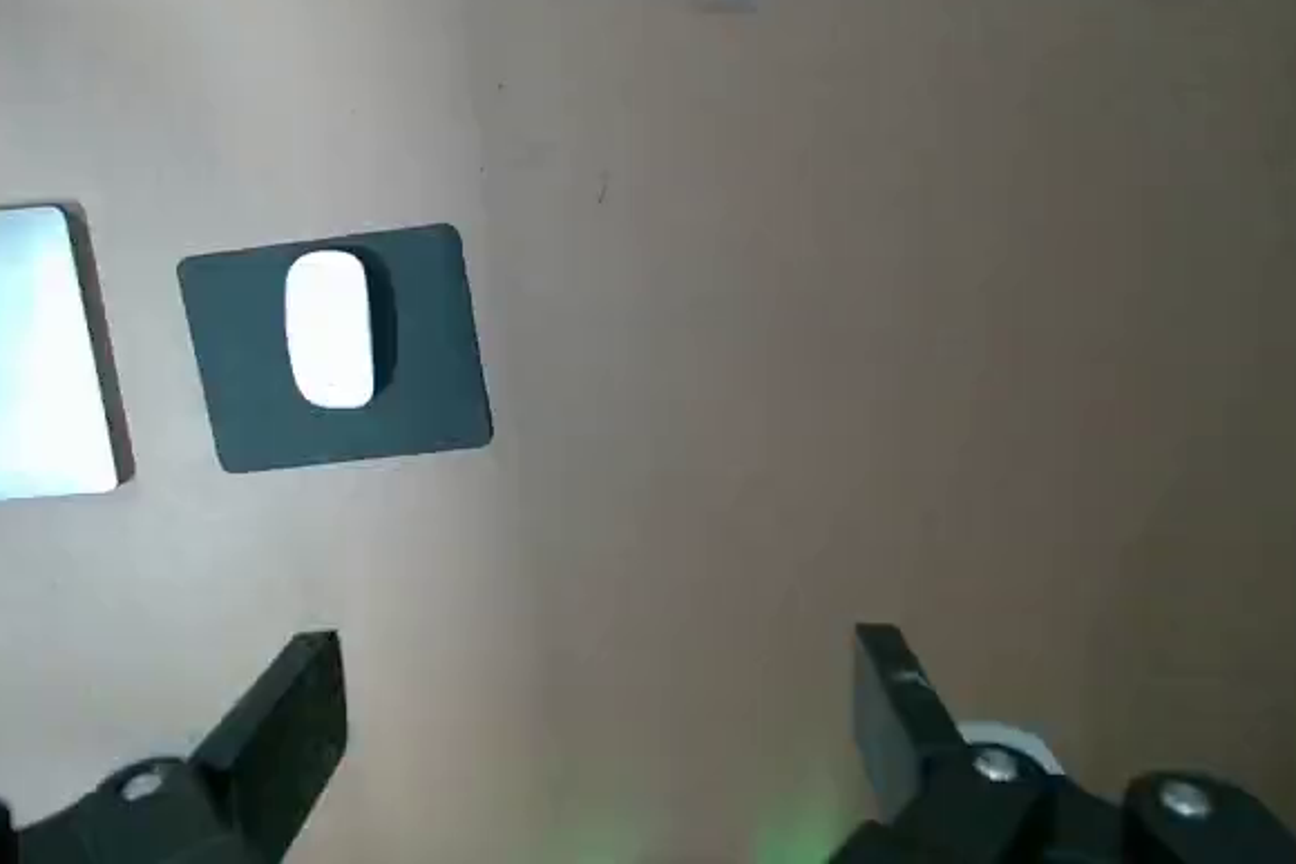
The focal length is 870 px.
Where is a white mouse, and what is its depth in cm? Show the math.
Pixel: (325, 300)
Edges: (322, 250), (335, 408)
Apparent size = √((335 - 322)² + (408 - 250)²) = 159 px
True size ≈ 11.2 cm
Depth = focal length × true size / apparent size = 870 × 11.2 / 159 = 61.3 cm
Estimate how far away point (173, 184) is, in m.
0.605
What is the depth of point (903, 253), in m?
0.596
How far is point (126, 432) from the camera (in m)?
0.640
